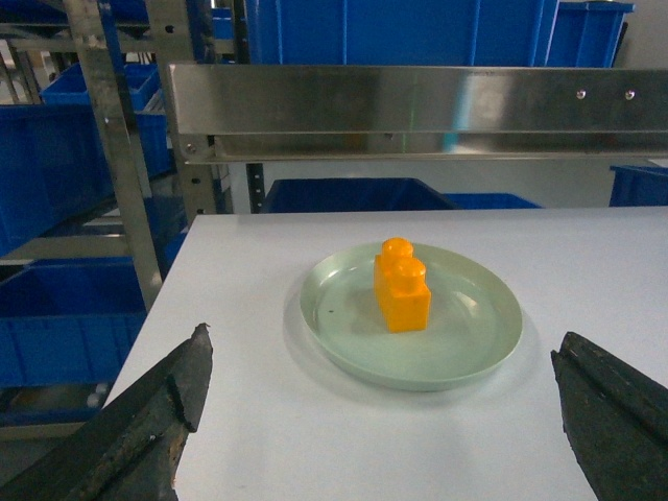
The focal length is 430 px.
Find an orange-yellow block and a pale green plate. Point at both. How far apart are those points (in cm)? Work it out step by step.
Orange-yellow block: at (402, 287), depth ≈ 32.5 cm
Pale green plate: at (470, 325), depth ≈ 34.9 cm
Difference across the image ≈ 6.7 cm
Depth difference = 34.9 - 32.5 = 2.4 cm
Straight-line distance = √(difference across the image² + depth difference²) = √(6.7² + 2.4²) = 7.1 cm
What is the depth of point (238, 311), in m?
0.368
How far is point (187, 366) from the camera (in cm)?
8.9
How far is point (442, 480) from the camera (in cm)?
24.4
